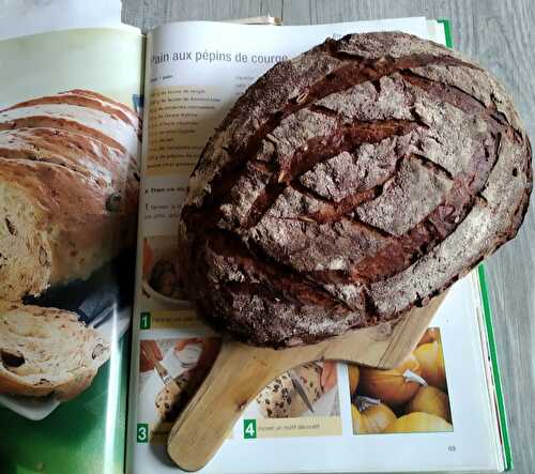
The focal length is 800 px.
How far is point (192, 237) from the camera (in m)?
0.479
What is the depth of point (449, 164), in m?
0.457
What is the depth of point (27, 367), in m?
0.531
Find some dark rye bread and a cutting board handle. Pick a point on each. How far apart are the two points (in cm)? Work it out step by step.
Dark rye bread: pixel (352, 189), depth ≈ 45.2 cm
Cutting board handle: pixel (223, 401), depth ≈ 50.8 cm
Gap in the image plane ≈ 15.2 cm
Depth gap = 50.8 - 45.2 = 5.6 cm
Straight-line distance = √(gap in the image plane² + depth gap²) = √(15.2² + 5.6²) = 16.2 cm
